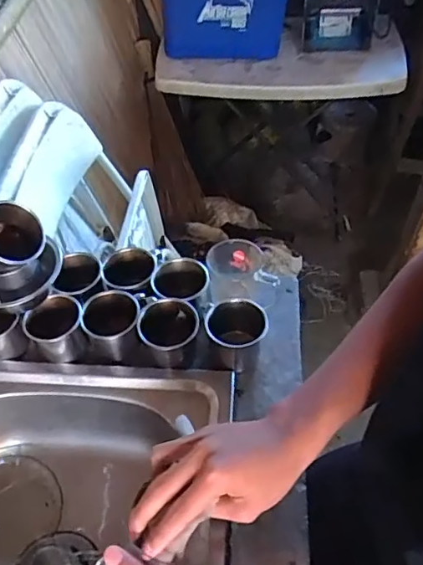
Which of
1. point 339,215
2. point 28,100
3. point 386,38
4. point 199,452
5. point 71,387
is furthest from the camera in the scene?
point 339,215

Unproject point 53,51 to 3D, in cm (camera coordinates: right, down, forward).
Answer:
(-38.5, -55.8, 129.5)

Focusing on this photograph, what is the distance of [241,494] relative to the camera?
42.4 cm

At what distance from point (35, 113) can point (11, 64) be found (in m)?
0.230

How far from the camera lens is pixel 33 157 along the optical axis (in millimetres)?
907

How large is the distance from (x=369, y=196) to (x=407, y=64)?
553 millimetres

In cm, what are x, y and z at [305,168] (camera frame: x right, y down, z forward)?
(37.9, -45.7, 219.0)

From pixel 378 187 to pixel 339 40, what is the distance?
585mm

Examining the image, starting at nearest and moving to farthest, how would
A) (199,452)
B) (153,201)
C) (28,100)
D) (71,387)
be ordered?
(199,452), (71,387), (28,100), (153,201)

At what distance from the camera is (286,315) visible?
2.263 ft

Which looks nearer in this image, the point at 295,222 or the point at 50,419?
the point at 50,419

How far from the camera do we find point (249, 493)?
0.426 m

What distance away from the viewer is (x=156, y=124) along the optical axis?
1784 mm

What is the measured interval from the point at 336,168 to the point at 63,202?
146.2cm

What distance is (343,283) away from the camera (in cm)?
188.9

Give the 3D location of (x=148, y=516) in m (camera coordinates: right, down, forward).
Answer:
(-0.053, 0.196, 0.418)

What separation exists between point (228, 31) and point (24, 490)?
1.425 meters

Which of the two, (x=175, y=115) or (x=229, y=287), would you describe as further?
(x=175, y=115)

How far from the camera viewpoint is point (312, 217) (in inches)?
82.21

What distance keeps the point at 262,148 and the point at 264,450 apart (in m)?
1.792

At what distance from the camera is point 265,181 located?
212.7 cm

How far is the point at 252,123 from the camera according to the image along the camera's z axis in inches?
80.58

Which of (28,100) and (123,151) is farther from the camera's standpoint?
(123,151)
